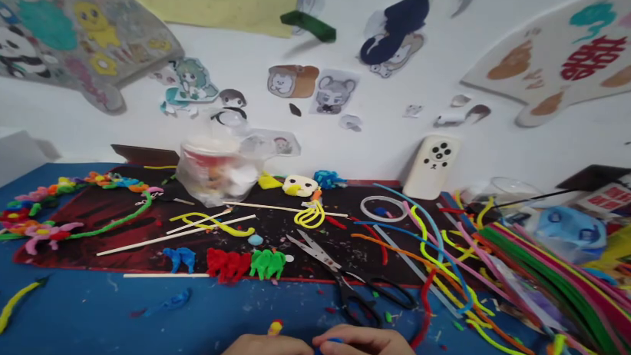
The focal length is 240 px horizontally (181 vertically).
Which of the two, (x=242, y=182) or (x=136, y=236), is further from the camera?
(x=242, y=182)

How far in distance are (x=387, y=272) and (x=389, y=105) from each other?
1.254 ft

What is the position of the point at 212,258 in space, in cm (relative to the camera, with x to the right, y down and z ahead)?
(-13.8, 14.3, 28.8)

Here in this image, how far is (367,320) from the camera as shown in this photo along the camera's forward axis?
27.4cm

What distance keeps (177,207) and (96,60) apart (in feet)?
1.061

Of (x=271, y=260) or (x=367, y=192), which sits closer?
(x=271, y=260)

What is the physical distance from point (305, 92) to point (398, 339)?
18.75 inches

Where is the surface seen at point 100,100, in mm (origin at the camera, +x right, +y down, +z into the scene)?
(-383, -181, 412)

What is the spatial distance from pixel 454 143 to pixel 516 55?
0.180m

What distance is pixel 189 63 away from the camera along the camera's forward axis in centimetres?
40.7

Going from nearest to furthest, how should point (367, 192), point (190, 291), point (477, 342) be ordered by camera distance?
point (190, 291) → point (477, 342) → point (367, 192)

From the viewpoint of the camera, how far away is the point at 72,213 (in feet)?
1.008

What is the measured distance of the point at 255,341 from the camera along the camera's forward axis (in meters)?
0.171

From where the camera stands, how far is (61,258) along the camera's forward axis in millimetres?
244

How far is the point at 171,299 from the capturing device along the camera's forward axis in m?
0.232

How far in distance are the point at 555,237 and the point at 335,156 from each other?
1.500ft

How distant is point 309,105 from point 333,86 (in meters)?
0.053

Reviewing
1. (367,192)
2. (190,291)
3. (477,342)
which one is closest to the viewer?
(190,291)

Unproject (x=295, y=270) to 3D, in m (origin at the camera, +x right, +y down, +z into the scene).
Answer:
(-0.028, 0.172, 0.316)

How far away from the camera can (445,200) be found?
589 mm

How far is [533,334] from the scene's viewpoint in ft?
1.070

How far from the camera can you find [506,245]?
1.432 feet
